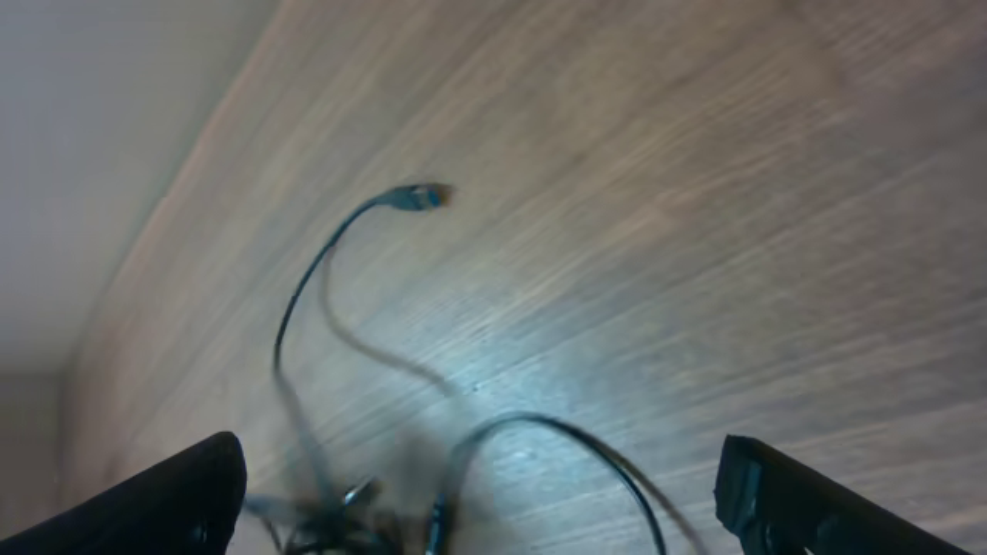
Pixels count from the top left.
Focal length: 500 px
Which direction, left or right, aligns the end effector with the small plug at (409,198)?
A) right B) left

B

Along the gripper's pointing direction, would the small plug at (409,198) lie beyond a 0.096 m advance?
A) Yes B) No

A

